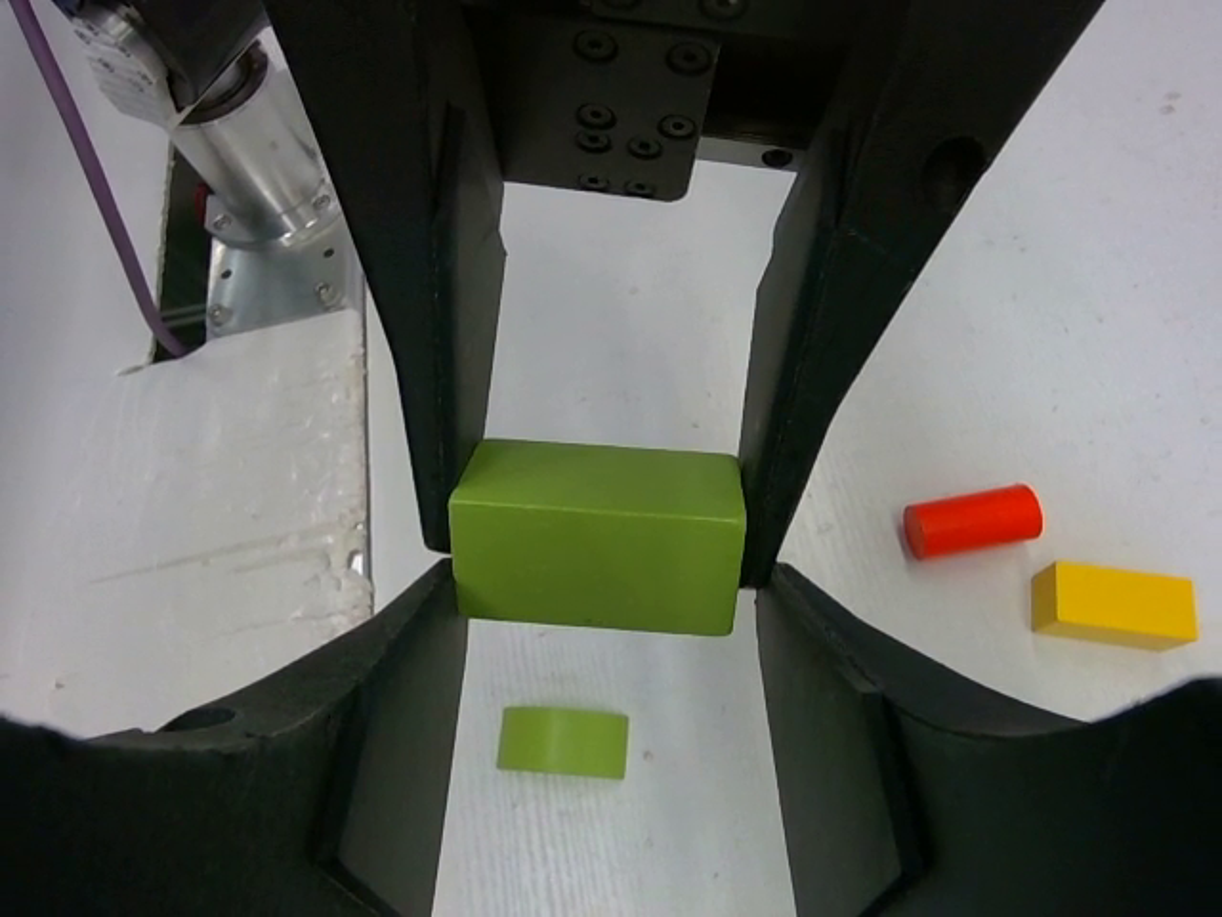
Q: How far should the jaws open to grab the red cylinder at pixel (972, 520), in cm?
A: 2.5 centimetres
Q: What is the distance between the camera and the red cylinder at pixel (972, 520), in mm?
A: 313 millimetres
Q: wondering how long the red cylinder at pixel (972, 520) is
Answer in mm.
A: 57 millimetres
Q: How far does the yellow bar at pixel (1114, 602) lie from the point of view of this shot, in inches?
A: 11.5 inches
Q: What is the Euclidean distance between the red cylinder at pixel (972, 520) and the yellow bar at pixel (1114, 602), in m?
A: 0.060 metres
